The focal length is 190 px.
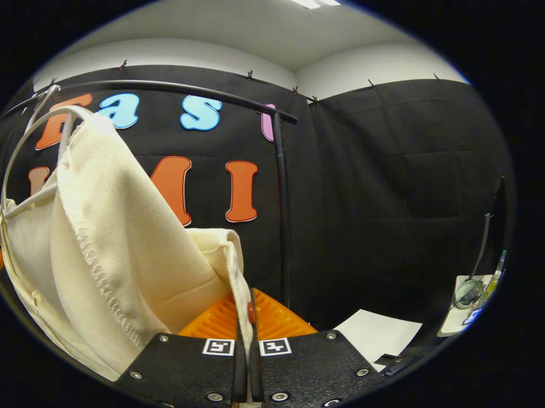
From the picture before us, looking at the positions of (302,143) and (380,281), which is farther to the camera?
(302,143)

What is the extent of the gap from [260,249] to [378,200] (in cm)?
72.8

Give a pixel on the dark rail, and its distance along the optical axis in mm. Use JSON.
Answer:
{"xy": [175, 88], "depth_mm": 181}

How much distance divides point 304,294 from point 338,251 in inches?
15.13

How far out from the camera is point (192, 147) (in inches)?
27.05

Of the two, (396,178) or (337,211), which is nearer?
(396,178)

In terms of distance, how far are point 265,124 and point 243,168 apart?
0.339 m

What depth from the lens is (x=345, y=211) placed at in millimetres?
1060

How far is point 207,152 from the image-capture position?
72.8cm

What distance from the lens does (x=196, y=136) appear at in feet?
2.290

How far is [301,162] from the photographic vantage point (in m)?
1.061

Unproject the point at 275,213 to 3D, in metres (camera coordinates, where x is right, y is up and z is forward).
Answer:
(0.014, -0.054, 0.918)

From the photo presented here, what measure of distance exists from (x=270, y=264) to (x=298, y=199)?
0.436 metres

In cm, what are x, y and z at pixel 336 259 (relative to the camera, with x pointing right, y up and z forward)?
(41.6, -39.0, 106.0)

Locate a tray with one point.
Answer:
(470, 306)

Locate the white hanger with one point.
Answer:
(67, 111)

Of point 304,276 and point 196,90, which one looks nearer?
point 196,90

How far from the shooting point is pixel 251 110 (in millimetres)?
870

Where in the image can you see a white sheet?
[378,334]

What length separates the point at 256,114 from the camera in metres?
0.888

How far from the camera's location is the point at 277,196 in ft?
3.067
